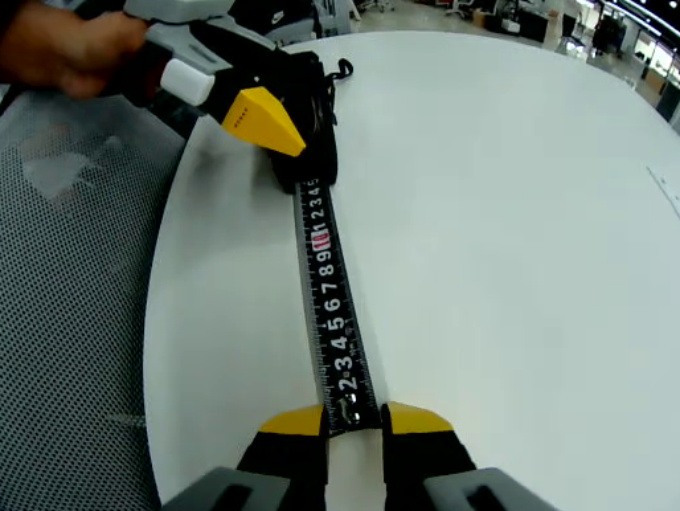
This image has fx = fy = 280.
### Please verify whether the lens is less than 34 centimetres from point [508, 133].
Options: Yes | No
Yes

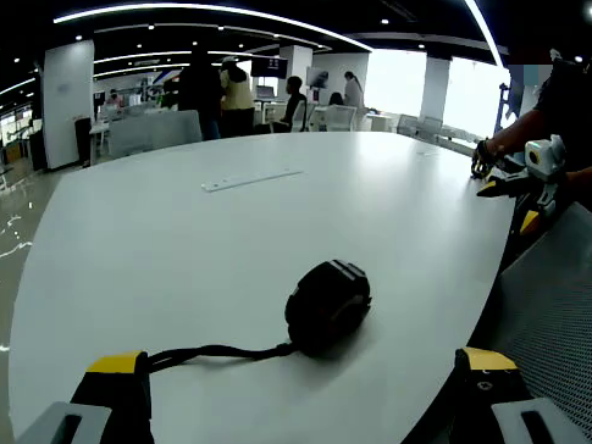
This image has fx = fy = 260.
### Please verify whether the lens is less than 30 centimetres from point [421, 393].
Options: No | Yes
Yes

